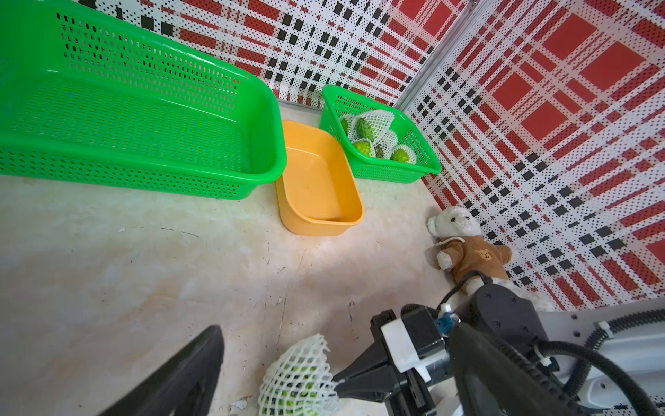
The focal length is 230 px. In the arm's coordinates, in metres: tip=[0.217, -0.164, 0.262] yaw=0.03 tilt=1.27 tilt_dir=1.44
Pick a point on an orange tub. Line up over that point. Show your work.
Orange tub: pixel (319, 201)
Where the gripper would land: (229, 405)
Offset right in the picture: about 0.087 m
Offset up in the picture: about 0.321 m
Picture right, in the arm's axes = (cos(yaw), sin(yaw)) = (cos(0.03), sin(0.03)) = (1.000, 0.030)
Picture up, in the arm's axes = (-sin(yaw), cos(yaw)) = (-0.030, 1.000)
Move = offset right * picture right + offset up * picture up = 0.087 * (1.000, 0.030) + 0.321 * (-0.030, 1.000) = (0.077, 0.324) m
New position = tip + move = (0.217, -0.164) + (0.077, 0.324) = (0.294, 0.160) m
Length of the move = sqrt(0.077^2 + 0.324^2) = 0.333 m
Lined up already (within 0.02 m)? 0.333 >= 0.02, so no
